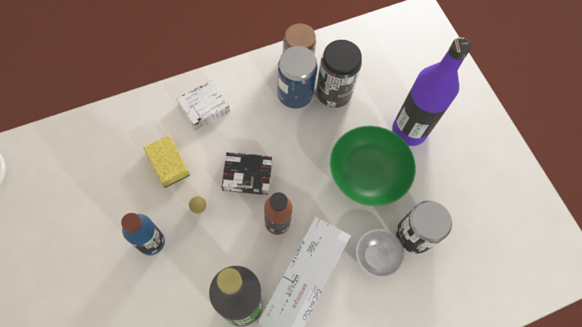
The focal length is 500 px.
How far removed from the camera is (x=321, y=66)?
954 millimetres

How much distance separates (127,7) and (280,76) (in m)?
1.49

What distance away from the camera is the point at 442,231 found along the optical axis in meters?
0.85

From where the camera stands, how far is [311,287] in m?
0.85

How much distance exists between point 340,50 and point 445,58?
21.8 centimetres

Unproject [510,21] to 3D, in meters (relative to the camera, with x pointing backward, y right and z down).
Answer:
(-2.224, 0.983, -0.639)

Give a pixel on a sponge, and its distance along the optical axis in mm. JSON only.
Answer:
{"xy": [166, 161], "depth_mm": 962}

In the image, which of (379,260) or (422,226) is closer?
(422,226)

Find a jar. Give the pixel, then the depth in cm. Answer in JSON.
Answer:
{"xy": [296, 76], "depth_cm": 93.3}

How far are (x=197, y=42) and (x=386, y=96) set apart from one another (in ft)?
4.16

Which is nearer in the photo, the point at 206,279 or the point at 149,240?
the point at 149,240

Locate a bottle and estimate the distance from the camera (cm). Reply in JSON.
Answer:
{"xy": [142, 233], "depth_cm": 81.8}

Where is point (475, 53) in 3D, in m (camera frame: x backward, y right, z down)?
(-2.153, 0.802, -0.478)

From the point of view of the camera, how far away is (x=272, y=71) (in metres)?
1.08

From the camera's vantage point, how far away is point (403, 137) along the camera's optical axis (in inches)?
39.63

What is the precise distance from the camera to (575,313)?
1764 millimetres

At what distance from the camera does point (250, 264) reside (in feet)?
3.04

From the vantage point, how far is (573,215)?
1900mm

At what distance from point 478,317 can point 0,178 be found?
3.074 feet

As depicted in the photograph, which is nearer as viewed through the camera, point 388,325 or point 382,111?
point 388,325
